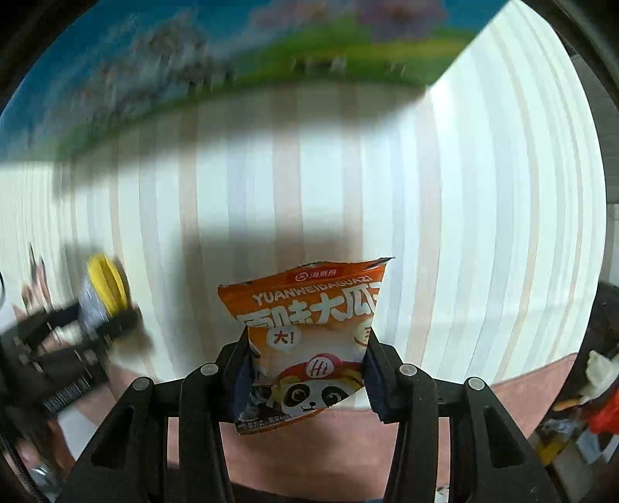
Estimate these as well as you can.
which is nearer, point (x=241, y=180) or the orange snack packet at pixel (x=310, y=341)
Going with the orange snack packet at pixel (x=310, y=341).
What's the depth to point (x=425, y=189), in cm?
Around 13.9cm.
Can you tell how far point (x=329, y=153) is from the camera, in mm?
Looks like 139mm.
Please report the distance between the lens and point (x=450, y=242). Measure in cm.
Close to 14.5cm.
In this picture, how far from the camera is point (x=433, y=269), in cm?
The depth is 15.1cm.
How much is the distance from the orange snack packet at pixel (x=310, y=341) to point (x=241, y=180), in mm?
Around 110mm, point to point.
